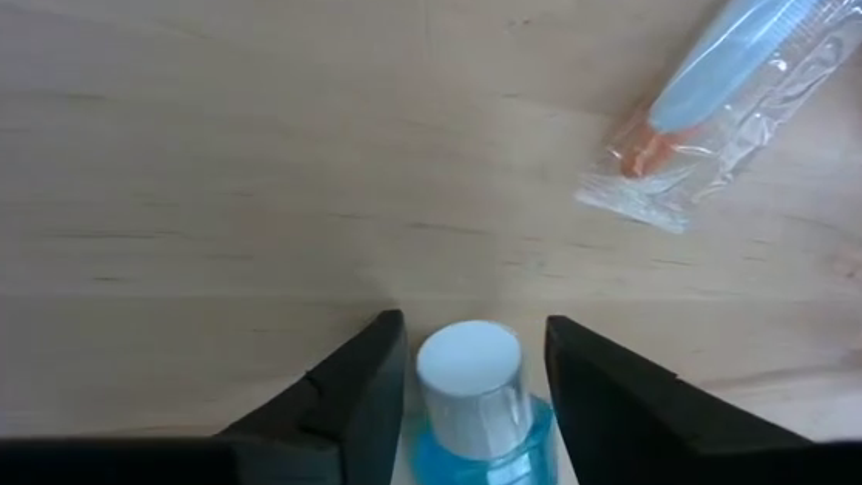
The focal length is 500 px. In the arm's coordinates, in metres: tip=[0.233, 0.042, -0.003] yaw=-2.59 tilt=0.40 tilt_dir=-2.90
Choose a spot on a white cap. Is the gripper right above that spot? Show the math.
White cap: at (468, 359)
Going straight down, the gripper lands at: (476, 334)
Gap right in the picture ≈ -0.004 m
Gap up in the picture ≈ 0.000 m
Picture right, in the arm's axes = (cos(yaw), sin(yaw)) = (cos(-2.59), sin(-2.59)) = (-0.852, -0.524)
Picture up, in the arm's axes = (-sin(yaw), cos(yaw)) = (0.524, -0.852)
Move = gap right × picture right + gap up × picture up = -0.004 × (-0.852, -0.524) + 0.000 × (0.524, -0.852) = (0.003, 0.002) m
Goal = tip + move = (0.233, 0.042) + (0.003, 0.002) = (0.236, 0.044) m
Distance to move = √(0.003² + 0.002²) = 0.004 m
Lined up (within 0.02 m)? 0.004 < 0.02, so yes
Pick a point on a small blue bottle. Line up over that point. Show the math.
Small blue bottle: at (485, 448)
Going straight down, the gripper lands at: (476, 334)
Gap right in the picture ≈ -0.005 m
Gap up in the picture ≈ -0.017 m
Picture right, in the arm's axes = (cos(yaw), sin(yaw)) = (cos(-2.59), sin(-2.59)) = (-0.852, -0.524)
Picture up, in the arm's axes = (-sin(yaw), cos(yaw)) = (0.524, -0.852)
Move = gap right × picture right + gap up × picture up = -0.005 × (-0.852, -0.524) + (-0.017) × (0.524, -0.852) = (-0.005, 0.017) m
Goal = tip + move = (0.233, 0.042) + (-0.005, 0.017) = (0.228, 0.059) m
Distance to move = √((-0.005)² + 0.017²) = 0.018 m
Lined up before moving (within 0.02 m)? 0.018 < 0.02, so yes
